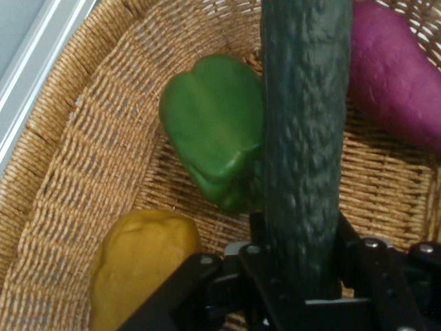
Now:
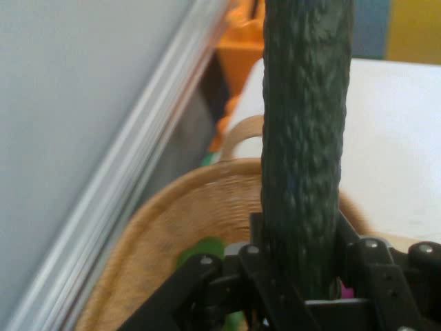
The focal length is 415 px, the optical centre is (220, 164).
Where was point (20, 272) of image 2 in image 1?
out of view
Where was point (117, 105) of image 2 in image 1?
out of view
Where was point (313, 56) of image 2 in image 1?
moved
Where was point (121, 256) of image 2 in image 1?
[69, 86]
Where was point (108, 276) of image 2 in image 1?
[46, 117]
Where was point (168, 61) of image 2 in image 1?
out of view
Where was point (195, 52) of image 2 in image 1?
out of view
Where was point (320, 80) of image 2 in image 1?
moved
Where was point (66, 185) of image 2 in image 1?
[0, 10]
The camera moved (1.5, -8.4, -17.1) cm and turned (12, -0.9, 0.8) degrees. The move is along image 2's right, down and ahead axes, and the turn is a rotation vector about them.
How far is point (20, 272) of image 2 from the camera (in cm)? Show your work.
Match in image 1: out of view, so can't triangulate
Estimated depth ≈ 51.8 cm
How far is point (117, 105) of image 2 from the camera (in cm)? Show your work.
Match in image 1: out of view, so can't triangulate
Estimated depth ≈ 65.0 cm
